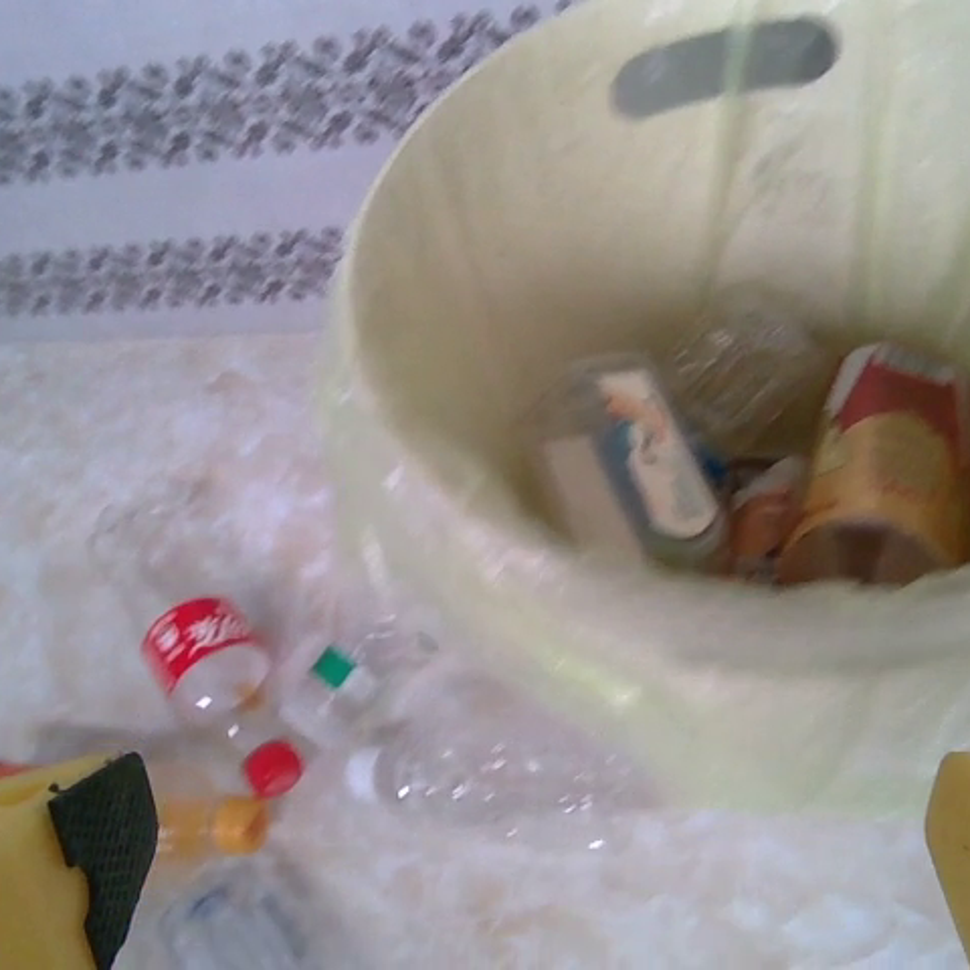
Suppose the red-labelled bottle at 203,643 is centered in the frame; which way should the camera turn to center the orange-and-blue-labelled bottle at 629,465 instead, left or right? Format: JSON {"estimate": "right"}
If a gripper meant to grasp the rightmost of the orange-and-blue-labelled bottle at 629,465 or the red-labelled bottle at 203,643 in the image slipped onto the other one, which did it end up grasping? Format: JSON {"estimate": "the red-labelled bottle"}
